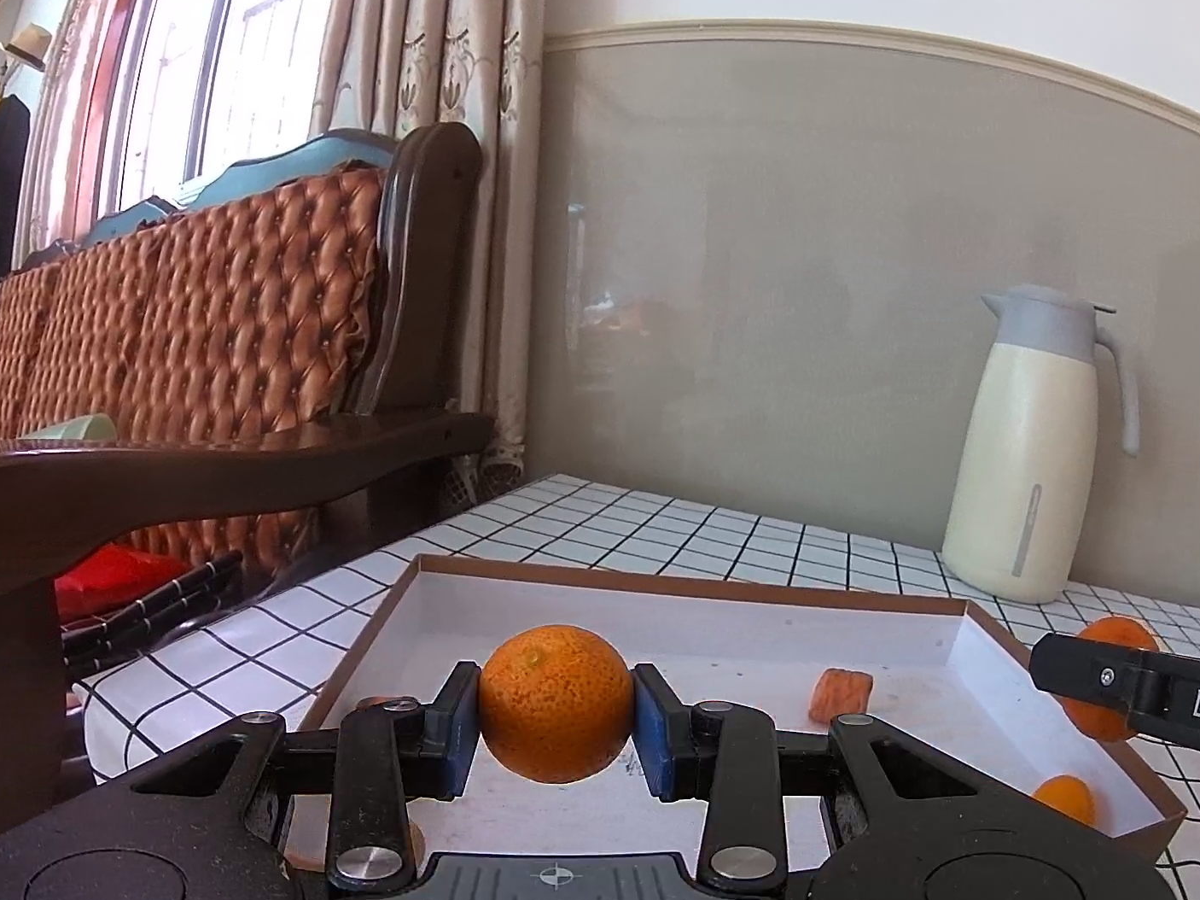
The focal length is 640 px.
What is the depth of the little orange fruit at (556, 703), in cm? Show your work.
True span ≈ 3.4 cm
Edges: (556, 626), (556, 782)
Span in pixels = 782 − 626 = 156 px
Distance from the camera = focal length × true span / span in pixels = 640 × 3.4 / 156 = 13.9 cm
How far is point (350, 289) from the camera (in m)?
0.60
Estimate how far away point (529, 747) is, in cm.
12.6
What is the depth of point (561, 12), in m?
0.62
